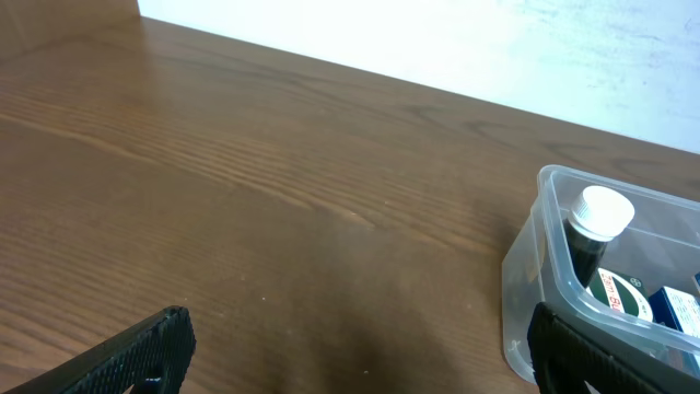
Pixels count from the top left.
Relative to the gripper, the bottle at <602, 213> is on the right.
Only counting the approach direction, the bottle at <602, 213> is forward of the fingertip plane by 111 mm.
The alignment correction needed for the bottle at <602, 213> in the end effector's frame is 147 mm right and 27 mm down.
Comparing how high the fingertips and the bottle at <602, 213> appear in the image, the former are lower.
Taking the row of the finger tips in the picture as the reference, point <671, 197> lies above it.
